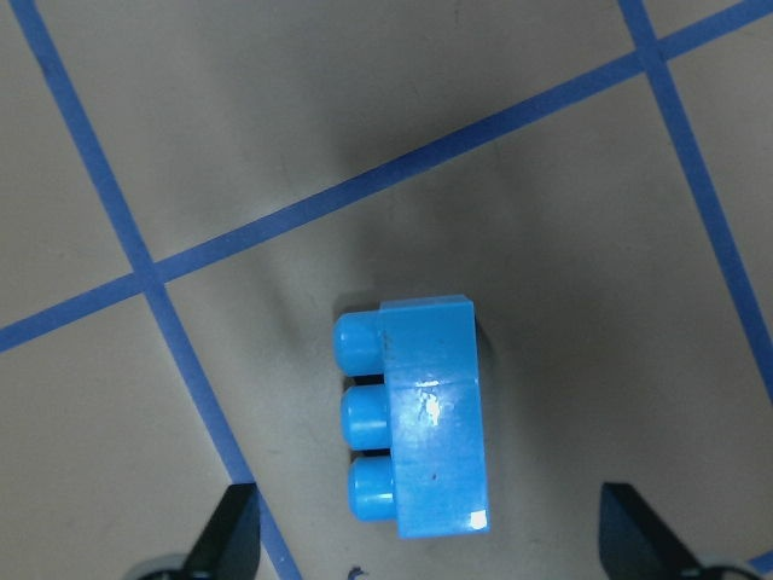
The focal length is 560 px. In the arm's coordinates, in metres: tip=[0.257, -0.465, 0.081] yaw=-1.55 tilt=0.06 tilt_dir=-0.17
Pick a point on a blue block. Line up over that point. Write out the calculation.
Blue block: pixel (419, 416)
Going straight down, the gripper lands at: (420, 428)
Error right in the picture ≈ 0.000 m
Error up in the picture ≈ 0.005 m
Picture right, in the arm's axes = (cos(yaw), sin(yaw)) = (cos(-1.55), sin(-1.55)) = (0.021, -1.000)
Picture up, in the arm's axes = (-sin(yaw), cos(yaw)) = (1.000, 0.021)
Move = error right × picture right + error up × picture up = 0.000 × (0.021, -1.000) + 0.005 × (1.000, 0.021) = (0.005, 0.000) m
New position = tip + move = (0.257, -0.465) + (0.005, 0.000) = (0.262, -0.465) m
Length of the move = √(0.005² + 0.000²) = 0.005 m
Lined up already (within 0.02 m)? 0.005 < 0.02, so yes
